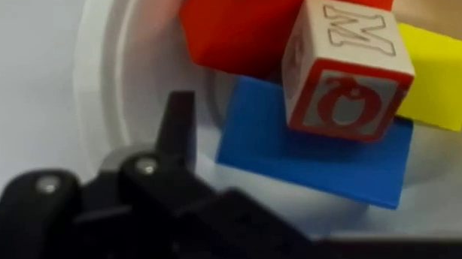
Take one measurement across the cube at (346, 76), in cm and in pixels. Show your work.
Actual span ≈ 4.2 cm
Opposite edges: (334, 137), (361, 5)
Span in pixels = √((361 - 334)² + (137 - 5)²) = 135 px
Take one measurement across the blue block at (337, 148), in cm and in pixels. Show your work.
Actual span ≈ 6.3 cm
Opposite edges: (225, 118), (406, 167)
Span in pixels = √((406 - 225)² + (167 - 118)²) = 188 px
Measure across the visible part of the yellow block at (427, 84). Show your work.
Actual span ≈ 3.2 cm
Opposite edges: (418, 122), (441, 34)
Span in pixels = √((441 - 418)² + (122 - 34)²) = 91 px
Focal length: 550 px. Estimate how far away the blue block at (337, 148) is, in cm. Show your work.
Depth = focal length · actual span / span in pixels = 550 · 6.3 / 188 = 18.4 cm
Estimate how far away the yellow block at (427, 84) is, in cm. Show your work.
Depth = focal length · actual span / span in pixels = 550 · 3.2 / 91 = 19.3 cm
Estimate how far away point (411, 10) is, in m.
0.218
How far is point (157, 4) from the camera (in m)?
0.177
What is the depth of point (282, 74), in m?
0.184
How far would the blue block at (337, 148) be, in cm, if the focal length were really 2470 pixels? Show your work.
Depth = focal length · actual span / span in pixels = 2470 · 6.3 / 188 = 82.8 cm
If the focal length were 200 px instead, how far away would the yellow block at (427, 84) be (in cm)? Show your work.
Depth = focal length · actual span / span in pixels = 200 · 3.2 / 91 = 7.0 cm
